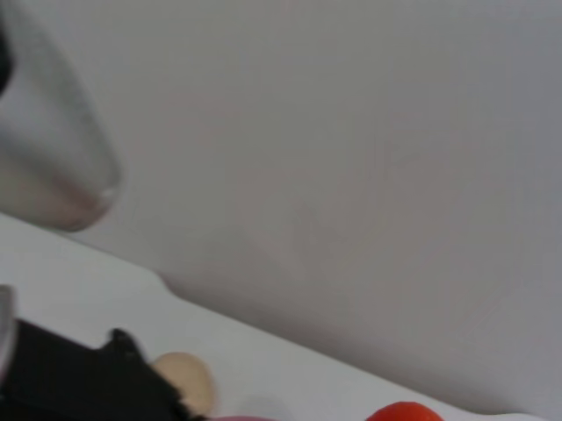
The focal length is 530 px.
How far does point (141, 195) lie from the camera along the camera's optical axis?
53.0 cm

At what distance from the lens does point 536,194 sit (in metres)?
0.376

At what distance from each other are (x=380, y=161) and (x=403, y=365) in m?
0.207

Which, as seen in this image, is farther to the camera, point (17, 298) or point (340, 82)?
point (17, 298)

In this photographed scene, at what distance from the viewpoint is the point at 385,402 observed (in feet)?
1.525

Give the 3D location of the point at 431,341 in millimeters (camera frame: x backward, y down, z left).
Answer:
(-473, 115, -128)

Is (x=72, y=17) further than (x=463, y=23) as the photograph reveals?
Yes

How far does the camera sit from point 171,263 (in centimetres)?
56.3

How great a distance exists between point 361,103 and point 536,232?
158 millimetres

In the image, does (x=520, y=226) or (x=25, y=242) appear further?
(x=25, y=242)

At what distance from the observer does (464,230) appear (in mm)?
410

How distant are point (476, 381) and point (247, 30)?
0.353 m

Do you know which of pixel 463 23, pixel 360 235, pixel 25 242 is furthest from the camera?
pixel 25 242

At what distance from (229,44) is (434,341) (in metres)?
0.305

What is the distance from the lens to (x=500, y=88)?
13.89 inches

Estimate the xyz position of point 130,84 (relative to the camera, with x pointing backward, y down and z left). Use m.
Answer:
(-0.469, -0.112, 0.137)

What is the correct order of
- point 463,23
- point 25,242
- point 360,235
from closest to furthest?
1. point 463,23
2. point 360,235
3. point 25,242

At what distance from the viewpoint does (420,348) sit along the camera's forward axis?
1.580 feet

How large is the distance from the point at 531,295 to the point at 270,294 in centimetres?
23.4

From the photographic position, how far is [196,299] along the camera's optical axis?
576 millimetres

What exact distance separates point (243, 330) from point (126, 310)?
11.9 cm

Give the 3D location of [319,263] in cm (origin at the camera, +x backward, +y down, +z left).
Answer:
(-48.3, 4.7, -2.9)

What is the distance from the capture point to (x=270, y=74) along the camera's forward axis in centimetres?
41.1
